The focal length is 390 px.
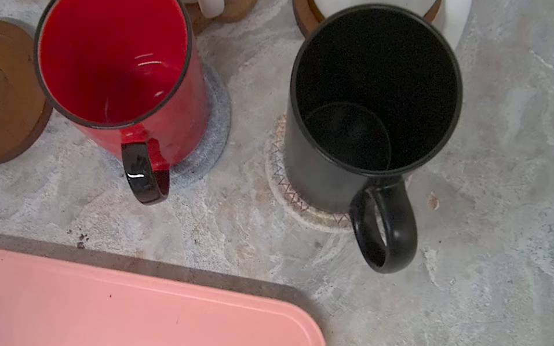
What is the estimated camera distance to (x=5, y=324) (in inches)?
10.23

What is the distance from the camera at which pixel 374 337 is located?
26.9cm

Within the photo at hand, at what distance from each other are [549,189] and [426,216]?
0.282ft

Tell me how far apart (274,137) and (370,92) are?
0.071 m

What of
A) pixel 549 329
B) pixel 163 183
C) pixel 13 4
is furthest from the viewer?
pixel 13 4

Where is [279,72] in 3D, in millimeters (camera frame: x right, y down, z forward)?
(-1, -69, 319)

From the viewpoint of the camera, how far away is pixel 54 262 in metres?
0.264

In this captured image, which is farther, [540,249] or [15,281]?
[540,249]

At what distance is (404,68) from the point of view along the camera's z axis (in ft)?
0.787

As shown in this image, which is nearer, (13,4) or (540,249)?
(540,249)

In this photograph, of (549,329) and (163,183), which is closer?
(163,183)

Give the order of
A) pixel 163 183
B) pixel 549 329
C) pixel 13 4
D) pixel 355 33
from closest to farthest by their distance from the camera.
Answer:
pixel 355 33 → pixel 163 183 → pixel 549 329 → pixel 13 4

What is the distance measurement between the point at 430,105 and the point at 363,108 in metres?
0.072

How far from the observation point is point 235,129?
306mm

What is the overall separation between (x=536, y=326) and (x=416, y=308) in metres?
0.080

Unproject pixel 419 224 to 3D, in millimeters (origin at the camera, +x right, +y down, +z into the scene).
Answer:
(100, 37, 291)

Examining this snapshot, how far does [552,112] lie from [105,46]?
319 mm

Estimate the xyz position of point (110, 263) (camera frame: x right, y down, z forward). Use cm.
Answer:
(-12.7, 6.4, 27.6)

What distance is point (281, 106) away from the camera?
0.312 m

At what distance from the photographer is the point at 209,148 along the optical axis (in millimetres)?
294

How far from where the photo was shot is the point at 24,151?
0.976 feet

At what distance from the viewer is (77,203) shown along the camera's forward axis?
28.8cm

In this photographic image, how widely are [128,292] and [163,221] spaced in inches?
2.16
